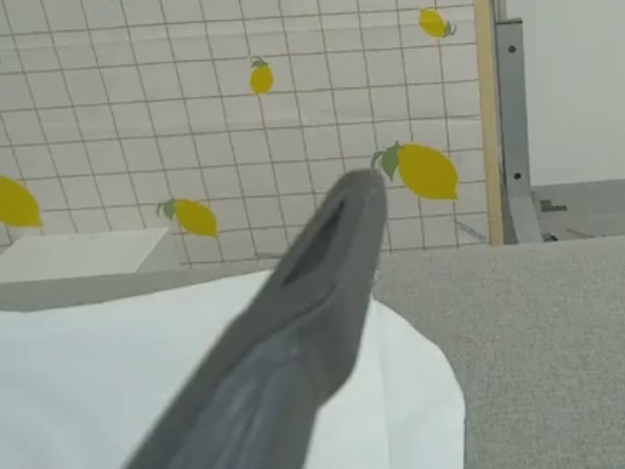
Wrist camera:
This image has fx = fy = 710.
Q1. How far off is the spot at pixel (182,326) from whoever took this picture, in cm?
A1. 41.6

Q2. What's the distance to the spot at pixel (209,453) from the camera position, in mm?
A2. 75

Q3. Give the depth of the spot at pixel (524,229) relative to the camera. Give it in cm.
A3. 102.6

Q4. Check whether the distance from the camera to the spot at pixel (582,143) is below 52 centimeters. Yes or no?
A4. No.

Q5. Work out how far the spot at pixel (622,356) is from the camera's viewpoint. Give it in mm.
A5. 344

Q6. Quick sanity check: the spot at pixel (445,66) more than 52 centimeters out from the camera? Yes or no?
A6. Yes.

